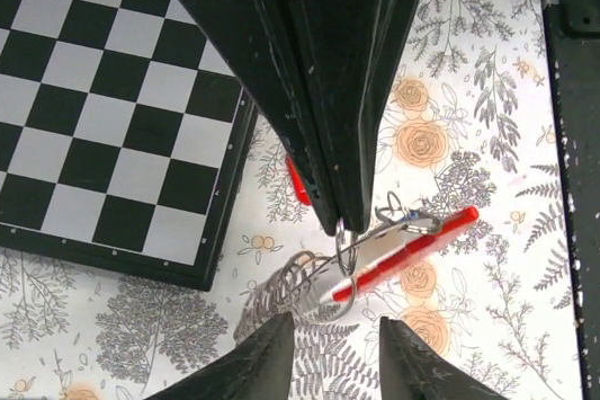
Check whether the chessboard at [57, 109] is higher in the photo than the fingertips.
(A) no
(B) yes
(B) yes
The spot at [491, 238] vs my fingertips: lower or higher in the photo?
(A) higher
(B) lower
(A) higher
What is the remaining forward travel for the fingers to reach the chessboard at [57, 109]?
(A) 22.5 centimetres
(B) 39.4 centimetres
(A) 22.5 centimetres
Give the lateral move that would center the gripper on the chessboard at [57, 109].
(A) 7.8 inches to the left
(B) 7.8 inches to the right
(A) 7.8 inches to the left
